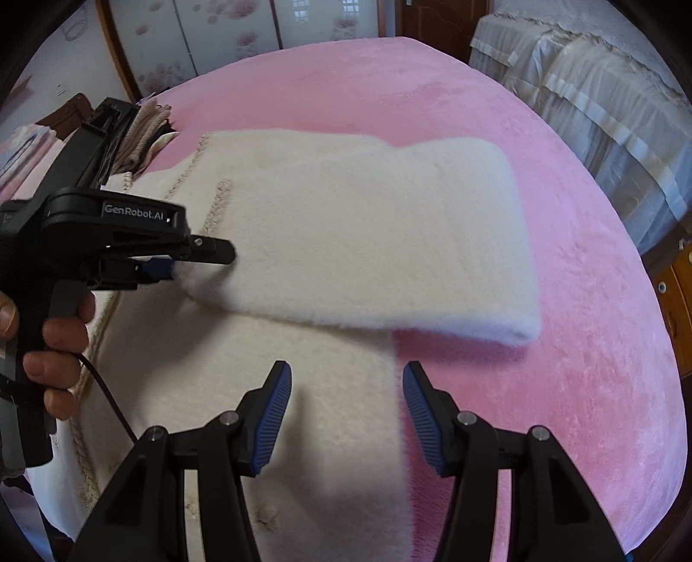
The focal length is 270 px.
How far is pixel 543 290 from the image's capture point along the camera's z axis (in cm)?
15.4

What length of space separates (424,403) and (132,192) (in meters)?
0.435

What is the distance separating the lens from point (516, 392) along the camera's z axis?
0.130 meters

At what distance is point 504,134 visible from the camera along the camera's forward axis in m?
0.256

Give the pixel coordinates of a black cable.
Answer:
(108, 397)

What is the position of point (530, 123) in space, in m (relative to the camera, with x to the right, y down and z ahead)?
(0.293, -0.278, 0.278)

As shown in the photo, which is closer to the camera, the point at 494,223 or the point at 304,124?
the point at 494,223

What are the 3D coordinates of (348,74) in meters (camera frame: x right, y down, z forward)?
(0.003, -0.468, 0.413)

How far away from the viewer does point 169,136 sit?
14.74 inches

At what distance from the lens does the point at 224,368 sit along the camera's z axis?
0.148m

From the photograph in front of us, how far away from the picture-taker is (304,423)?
131mm

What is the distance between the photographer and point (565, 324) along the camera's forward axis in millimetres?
141

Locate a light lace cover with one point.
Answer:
[584,108]

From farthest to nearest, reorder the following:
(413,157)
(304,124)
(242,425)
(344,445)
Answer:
1. (304,124)
2. (413,157)
3. (344,445)
4. (242,425)

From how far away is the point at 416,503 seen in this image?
0.351 ft

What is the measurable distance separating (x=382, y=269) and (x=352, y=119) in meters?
0.249

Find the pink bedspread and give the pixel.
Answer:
(562, 346)

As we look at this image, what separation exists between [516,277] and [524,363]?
55mm

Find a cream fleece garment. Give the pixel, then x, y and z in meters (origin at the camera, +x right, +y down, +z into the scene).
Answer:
[354,225], at (0.005, -0.050, 0.179)

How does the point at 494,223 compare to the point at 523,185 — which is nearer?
the point at 494,223

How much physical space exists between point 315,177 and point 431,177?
97mm
